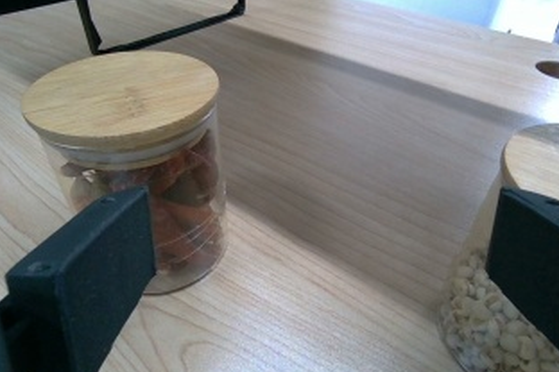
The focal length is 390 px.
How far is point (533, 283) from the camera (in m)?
0.083
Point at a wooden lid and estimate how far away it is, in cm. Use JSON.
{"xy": [119, 101], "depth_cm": 13.2}
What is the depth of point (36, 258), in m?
0.062
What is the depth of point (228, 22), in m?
0.455
